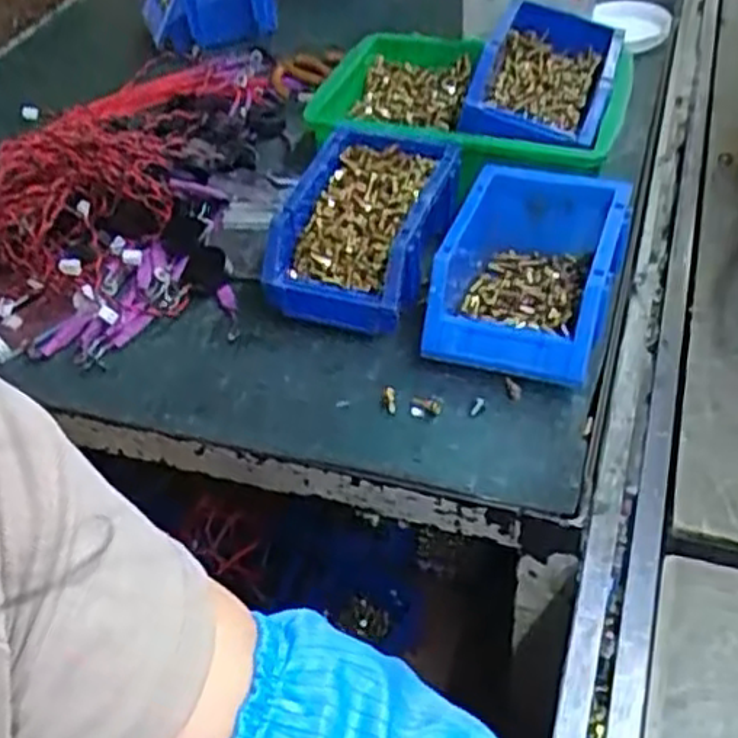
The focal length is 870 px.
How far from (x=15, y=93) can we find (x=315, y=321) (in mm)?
491

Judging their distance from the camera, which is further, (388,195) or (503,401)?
(388,195)

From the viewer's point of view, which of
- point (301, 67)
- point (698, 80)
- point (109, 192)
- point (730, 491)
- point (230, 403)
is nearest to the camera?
point (730, 491)

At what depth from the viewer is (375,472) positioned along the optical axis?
0.528 metres

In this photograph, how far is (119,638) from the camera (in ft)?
0.826

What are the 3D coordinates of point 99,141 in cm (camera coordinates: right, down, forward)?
(-22.6, -19.1, 72.8)

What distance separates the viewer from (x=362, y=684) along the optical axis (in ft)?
0.961

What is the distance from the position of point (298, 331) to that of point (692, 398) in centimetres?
27.5

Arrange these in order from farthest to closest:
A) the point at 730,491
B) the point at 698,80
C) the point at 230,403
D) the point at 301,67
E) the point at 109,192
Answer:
the point at 698,80, the point at 301,67, the point at 109,192, the point at 230,403, the point at 730,491

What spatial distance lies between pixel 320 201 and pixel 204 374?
15.0 cm

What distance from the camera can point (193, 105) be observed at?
83.8 centimetres

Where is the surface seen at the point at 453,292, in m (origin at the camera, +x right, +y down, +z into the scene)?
(0.060, -0.054, 0.615)

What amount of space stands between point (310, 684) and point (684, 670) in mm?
250

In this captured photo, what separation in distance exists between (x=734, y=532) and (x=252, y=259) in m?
0.396

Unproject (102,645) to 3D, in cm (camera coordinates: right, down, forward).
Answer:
(-7.6, 7.9, 24.9)

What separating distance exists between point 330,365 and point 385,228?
10.6 cm

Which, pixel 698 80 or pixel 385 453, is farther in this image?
pixel 698 80

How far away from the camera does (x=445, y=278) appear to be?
57.6 cm

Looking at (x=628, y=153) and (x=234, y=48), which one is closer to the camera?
(x=628, y=153)

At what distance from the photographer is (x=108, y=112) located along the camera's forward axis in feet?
2.670

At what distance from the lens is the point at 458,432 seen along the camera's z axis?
554 mm

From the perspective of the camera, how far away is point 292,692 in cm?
28.2

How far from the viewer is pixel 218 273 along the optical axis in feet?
2.187
